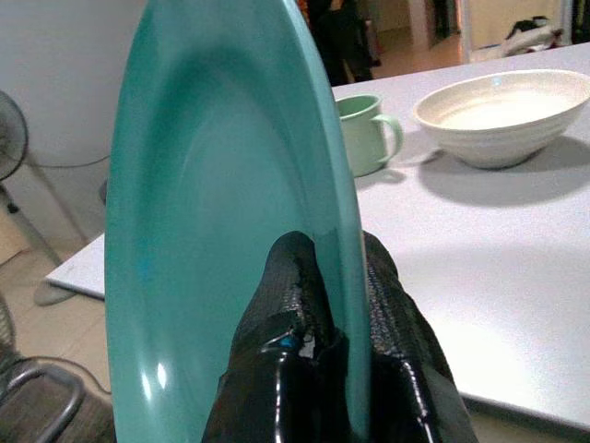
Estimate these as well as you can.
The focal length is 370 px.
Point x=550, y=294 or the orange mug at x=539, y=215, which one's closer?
I can't spot any orange mug.
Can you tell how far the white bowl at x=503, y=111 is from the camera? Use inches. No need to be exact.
About 17 inches
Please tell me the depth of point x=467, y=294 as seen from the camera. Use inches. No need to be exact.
About 11 inches
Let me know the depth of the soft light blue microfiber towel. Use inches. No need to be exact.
I'd need a view that shows the soft light blue microfiber towel, and this one doesn't.
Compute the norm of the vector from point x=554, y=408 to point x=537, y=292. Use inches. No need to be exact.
About 3 inches
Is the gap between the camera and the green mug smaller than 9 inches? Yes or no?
No
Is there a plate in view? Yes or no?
Yes
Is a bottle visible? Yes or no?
No
